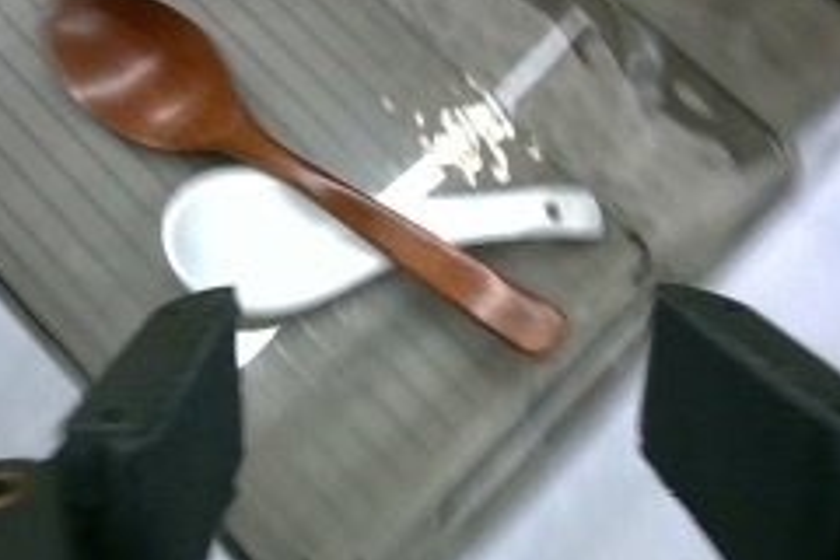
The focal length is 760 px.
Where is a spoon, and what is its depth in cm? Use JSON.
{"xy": [141, 64], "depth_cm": 24.5}
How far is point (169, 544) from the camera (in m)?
0.072
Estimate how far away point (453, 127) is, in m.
0.256
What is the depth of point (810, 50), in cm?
27.9
